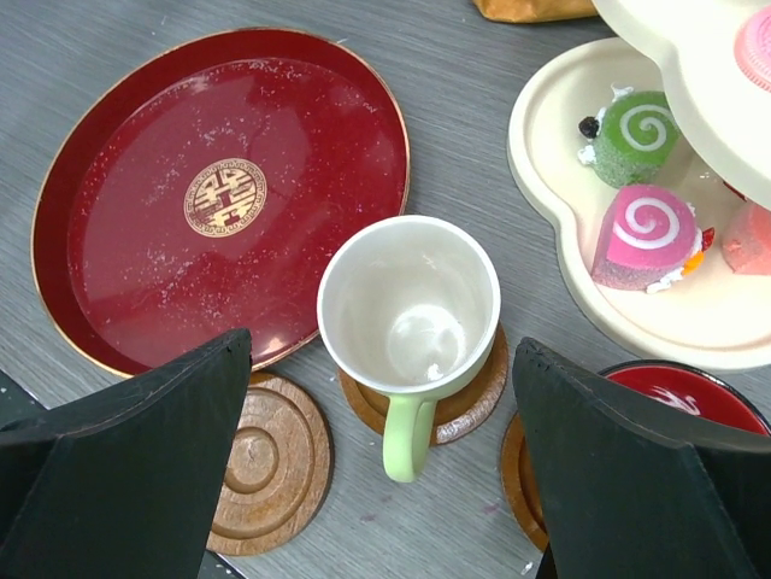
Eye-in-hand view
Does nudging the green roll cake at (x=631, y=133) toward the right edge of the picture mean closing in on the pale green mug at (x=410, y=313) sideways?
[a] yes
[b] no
b

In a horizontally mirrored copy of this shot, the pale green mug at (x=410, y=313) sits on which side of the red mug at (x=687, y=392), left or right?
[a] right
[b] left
a

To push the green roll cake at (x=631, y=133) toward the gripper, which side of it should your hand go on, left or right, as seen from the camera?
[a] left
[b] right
b

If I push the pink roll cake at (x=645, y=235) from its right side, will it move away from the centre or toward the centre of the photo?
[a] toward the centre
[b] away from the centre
a

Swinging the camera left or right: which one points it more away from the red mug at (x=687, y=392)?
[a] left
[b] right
a

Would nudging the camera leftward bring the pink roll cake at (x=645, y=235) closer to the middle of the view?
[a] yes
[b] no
b

